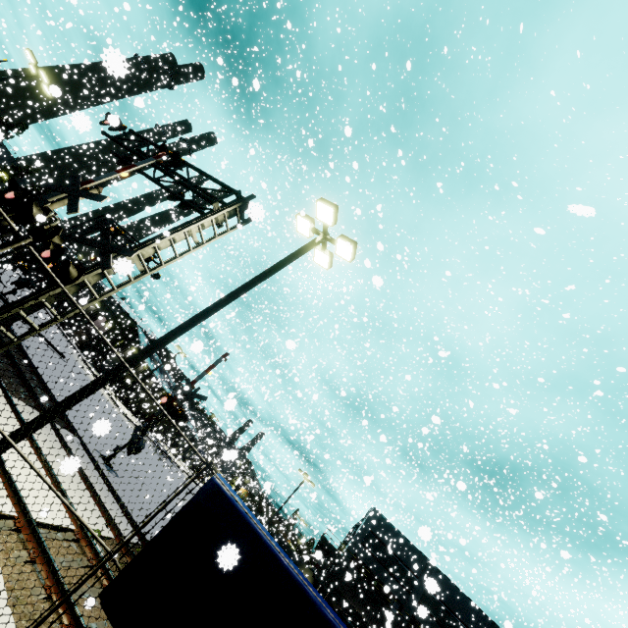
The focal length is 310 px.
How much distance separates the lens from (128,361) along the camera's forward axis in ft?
22.9

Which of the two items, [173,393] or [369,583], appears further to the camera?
[173,393]

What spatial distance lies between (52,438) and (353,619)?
3864cm

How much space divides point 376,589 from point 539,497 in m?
39.4

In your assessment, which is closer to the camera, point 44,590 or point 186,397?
point 44,590

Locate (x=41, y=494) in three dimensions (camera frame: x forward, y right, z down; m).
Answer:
(7.41, -6.43, 4.25)

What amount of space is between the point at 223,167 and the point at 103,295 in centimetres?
497

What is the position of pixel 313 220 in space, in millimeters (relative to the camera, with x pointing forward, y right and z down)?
(10375, -16, -3096)

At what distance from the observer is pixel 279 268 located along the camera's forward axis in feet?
30.3

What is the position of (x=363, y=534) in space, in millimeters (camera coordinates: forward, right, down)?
(39250, 6194, 27536)

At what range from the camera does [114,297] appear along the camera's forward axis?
5331 cm

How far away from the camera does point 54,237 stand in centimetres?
748

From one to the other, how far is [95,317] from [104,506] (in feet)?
157

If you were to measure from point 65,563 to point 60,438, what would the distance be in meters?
6.07

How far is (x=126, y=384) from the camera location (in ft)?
166

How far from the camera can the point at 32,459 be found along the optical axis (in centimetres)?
827

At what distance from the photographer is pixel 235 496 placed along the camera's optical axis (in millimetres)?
4934

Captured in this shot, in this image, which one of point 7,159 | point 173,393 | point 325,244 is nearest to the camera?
point 325,244

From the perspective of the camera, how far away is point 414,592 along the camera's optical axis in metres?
35.9

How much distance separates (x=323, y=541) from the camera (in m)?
38.6

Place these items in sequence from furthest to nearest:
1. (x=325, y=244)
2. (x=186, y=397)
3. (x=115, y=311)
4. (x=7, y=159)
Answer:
(x=7, y=159) → (x=115, y=311) → (x=186, y=397) → (x=325, y=244)

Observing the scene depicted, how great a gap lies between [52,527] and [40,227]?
696 centimetres

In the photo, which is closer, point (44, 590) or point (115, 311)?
point (44, 590)
